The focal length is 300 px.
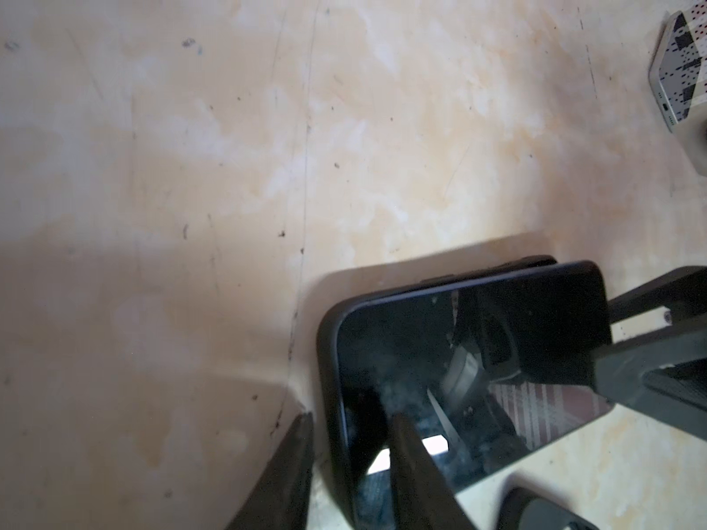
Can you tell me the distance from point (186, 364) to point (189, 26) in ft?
0.319

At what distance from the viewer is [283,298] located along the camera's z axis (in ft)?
0.327

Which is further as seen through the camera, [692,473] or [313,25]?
[692,473]

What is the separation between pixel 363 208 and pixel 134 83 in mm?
80

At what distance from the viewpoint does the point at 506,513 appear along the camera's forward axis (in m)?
0.139

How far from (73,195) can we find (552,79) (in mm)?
265

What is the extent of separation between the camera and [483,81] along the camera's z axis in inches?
6.48

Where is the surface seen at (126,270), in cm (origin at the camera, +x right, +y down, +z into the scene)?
(-6.1, 0.1, 7.9)

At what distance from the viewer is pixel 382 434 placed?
9.9 cm

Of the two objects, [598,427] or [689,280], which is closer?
[689,280]

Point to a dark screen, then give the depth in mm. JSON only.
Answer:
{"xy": [448, 343], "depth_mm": 112}

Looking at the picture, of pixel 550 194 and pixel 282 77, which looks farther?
pixel 550 194

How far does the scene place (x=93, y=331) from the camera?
75mm

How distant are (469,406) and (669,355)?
7.2 cm

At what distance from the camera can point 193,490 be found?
83mm

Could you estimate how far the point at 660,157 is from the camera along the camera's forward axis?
0.970 feet

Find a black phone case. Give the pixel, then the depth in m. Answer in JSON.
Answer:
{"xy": [329, 367], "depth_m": 0.096}

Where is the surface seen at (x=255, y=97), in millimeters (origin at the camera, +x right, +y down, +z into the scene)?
(-34, -53, 101)

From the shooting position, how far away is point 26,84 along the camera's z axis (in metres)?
0.073
